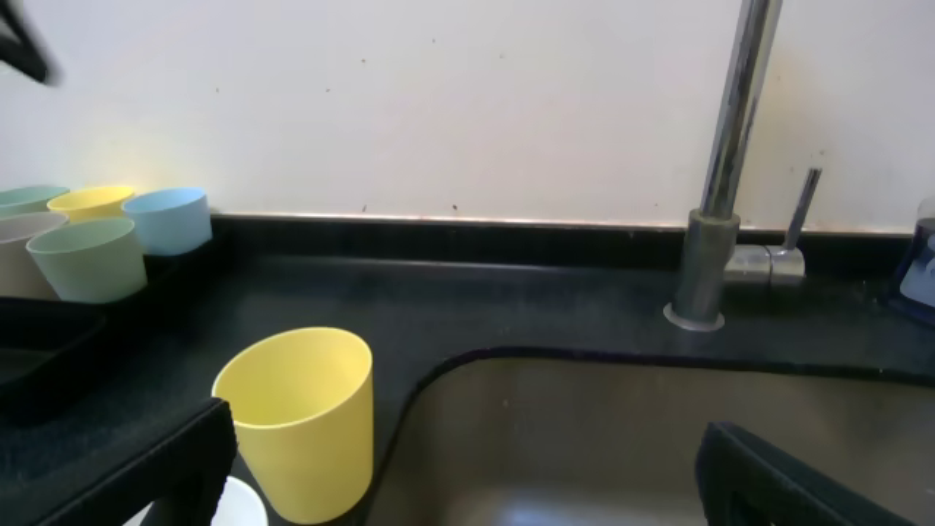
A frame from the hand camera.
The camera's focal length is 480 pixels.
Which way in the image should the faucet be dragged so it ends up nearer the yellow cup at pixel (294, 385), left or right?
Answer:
left
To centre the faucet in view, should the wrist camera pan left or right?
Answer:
right
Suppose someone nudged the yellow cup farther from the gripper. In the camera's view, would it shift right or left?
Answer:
left
